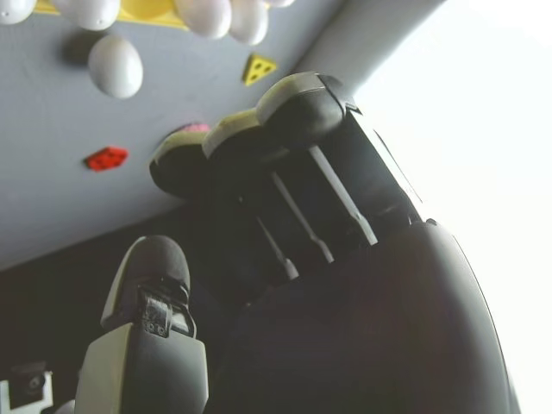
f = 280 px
From the look of it, pixel x=153, y=28 is 239 mm from the camera.
From the look of it, pixel x=403, y=62 is 336 mm from the camera.
From the look of it, pixel x=58, y=229 is 475 mm from the camera.
From the look of it, pixel x=342, y=60 is 369 mm from the camera.
